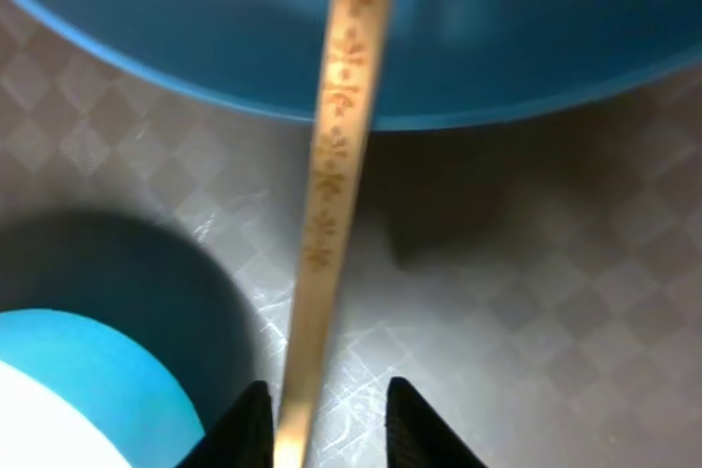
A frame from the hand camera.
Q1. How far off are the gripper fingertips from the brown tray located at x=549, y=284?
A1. 7.1 centimeters.

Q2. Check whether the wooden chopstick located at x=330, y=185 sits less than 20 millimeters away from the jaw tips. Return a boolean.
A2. False

